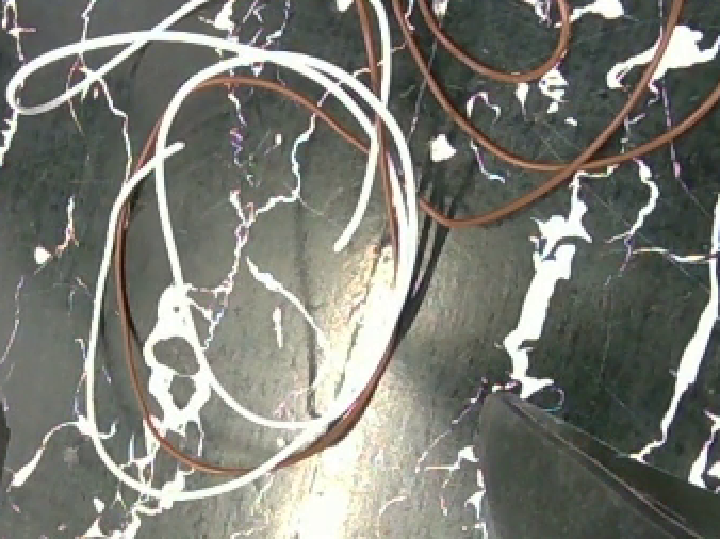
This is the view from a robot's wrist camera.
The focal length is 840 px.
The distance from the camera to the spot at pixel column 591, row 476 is 11 centimetres.
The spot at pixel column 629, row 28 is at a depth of 20 centimetres.
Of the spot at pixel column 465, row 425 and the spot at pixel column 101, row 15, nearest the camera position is the spot at pixel column 465, row 425.
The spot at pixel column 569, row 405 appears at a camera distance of 20 centimetres.
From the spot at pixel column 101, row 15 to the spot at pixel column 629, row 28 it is 15 centimetres.
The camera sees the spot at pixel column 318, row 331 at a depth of 23 centimetres.
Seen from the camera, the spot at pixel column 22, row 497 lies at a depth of 27 centimetres.
